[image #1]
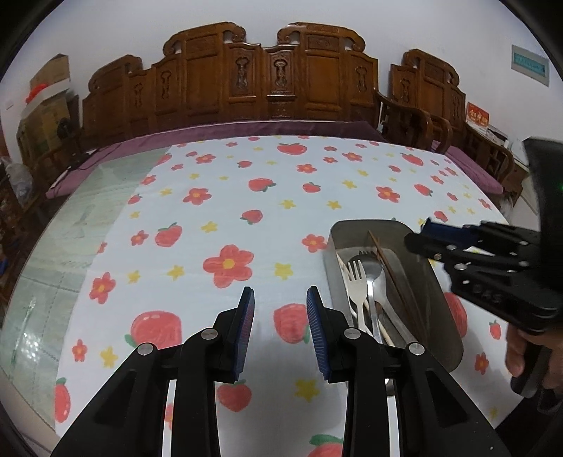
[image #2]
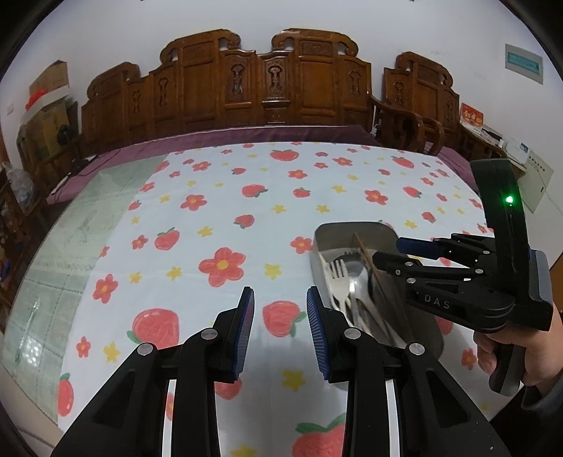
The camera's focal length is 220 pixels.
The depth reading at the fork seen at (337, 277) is 25.1 centimetres.
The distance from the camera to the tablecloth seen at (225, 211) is 39.0 centimetres.
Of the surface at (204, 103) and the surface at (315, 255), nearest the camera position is the surface at (315, 255).
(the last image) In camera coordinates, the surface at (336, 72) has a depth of 97.2 centimetres.
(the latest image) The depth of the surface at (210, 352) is 7.1 centimetres.
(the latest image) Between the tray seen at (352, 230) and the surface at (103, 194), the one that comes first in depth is the tray seen at (352, 230).
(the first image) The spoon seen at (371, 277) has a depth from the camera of 23.1 centimetres.
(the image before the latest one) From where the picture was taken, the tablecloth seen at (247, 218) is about 34.6 centimetres away.
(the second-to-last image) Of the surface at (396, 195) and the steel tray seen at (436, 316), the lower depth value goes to the steel tray seen at (436, 316).
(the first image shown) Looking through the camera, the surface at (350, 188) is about 40.9 centimetres away.
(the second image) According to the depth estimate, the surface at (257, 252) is 32.2 centimetres from the camera.
